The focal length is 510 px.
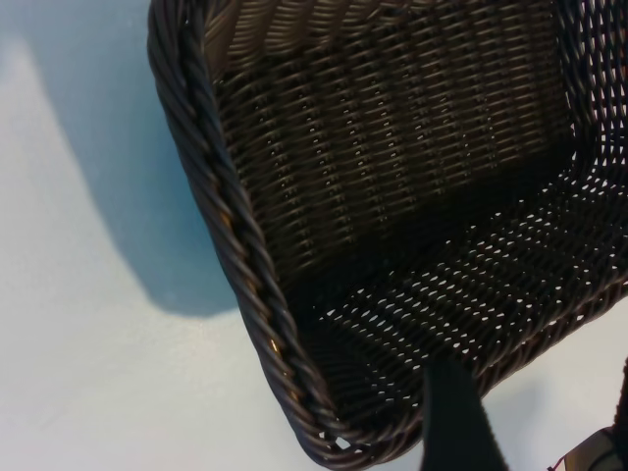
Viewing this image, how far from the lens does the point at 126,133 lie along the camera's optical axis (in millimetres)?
229

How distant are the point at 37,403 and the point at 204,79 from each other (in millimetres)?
173

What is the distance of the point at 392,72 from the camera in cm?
28.2

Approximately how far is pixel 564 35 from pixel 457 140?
112mm

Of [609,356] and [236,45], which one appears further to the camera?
[609,356]

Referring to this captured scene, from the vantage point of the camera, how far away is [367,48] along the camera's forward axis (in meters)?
0.271

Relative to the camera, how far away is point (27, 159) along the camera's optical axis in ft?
0.694

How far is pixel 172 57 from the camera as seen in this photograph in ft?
0.534

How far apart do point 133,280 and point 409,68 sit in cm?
18.6

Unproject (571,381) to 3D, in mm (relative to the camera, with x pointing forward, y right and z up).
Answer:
(480, 236, -149)

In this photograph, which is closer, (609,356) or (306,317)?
(306,317)

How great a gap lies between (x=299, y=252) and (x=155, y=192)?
0.081 metres

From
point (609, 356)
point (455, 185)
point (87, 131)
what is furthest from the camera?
point (609, 356)

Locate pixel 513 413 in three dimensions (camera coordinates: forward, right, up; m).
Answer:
(0.439, 0.166, -0.164)

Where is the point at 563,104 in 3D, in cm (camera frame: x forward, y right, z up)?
(36.3, 17.3, 8.4)

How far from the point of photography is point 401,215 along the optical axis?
1.005ft

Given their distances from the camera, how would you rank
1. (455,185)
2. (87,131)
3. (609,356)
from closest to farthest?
(87,131)
(455,185)
(609,356)

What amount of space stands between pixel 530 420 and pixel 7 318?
0.422m

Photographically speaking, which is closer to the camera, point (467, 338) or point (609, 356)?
point (467, 338)

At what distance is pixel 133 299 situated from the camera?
0.247 metres

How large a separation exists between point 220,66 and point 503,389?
0.347 m

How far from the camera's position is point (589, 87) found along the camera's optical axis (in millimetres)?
354

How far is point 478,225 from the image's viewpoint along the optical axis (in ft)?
1.097
